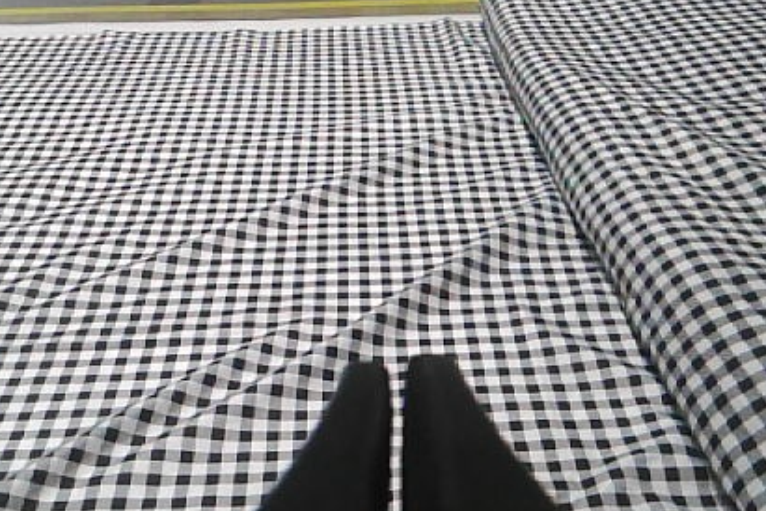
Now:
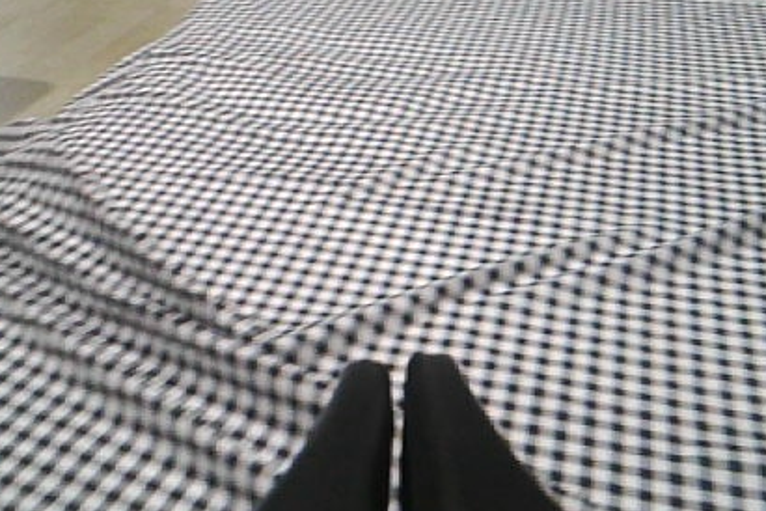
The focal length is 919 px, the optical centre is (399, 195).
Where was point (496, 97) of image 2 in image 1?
[136, 175]
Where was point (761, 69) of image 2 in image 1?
[423, 102]
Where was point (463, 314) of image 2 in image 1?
[70, 499]
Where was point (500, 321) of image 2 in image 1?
[119, 499]
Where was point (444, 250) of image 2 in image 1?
[54, 405]
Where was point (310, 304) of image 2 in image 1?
out of view
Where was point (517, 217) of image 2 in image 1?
[151, 339]
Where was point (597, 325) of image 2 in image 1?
[240, 476]
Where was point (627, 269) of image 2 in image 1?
[277, 387]
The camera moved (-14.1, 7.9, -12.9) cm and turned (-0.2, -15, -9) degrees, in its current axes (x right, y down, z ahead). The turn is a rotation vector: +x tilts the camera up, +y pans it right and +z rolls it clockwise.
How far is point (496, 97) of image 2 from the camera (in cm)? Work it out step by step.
Match in image 1: (136, 175)
Lens distortion: small
Without the rotation = (136, 175) rotated by (0.2, 15, 9) degrees = (389, 152)
Parallax in x = 389 - 496 = -107 px
Pixels from centre = 389 - 399 = -10 px
Depth = (focal length × move right - pixels from centre × move ahead) / parallax = (919 × (-14.1) - (-10) × (-12.9)) / (-107) = (-12957.9 - 129) / (-107) = -13086.9 / (-107) = 122.3 cm
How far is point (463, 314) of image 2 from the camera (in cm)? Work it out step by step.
Match in image 1: (70, 499)
Lens distortion: small
Without the rotation = (70, 499) rotated by (0.2, 15, 9) degrees = (283, 443)
Parallax in x = 283 - 463 = -180 px
Pixels from centre = 283 - 399 = -116 px
Depth = (focal length × move right - pixels from centre × move ahead) / parallax = (919 × (-14.1) - (-116) × (-12.9)) / (-180) = (-12957.9 - 1496.4) / (-180) = -14454.3 / (-180) = 80.3 cm
